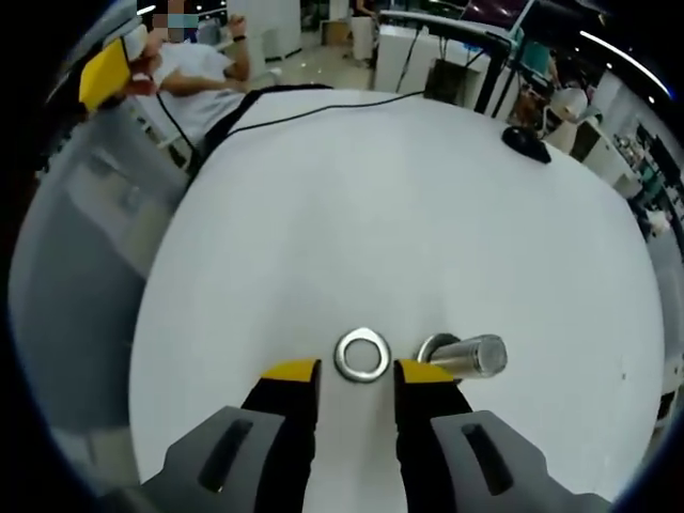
Question: In this image, is the table at (322, 214) over 91 mm away from the camera?
Answer: Yep.

Question: I want the one farther from the camera, the washer at (362, 356) or the large upright bolt at (470, 356). Reply in plain English.
Answer: The washer is the more distant one.

Question: Has the point at (348, 164) got more than 400 mm of space between it and the camera?
Answer: Nope.

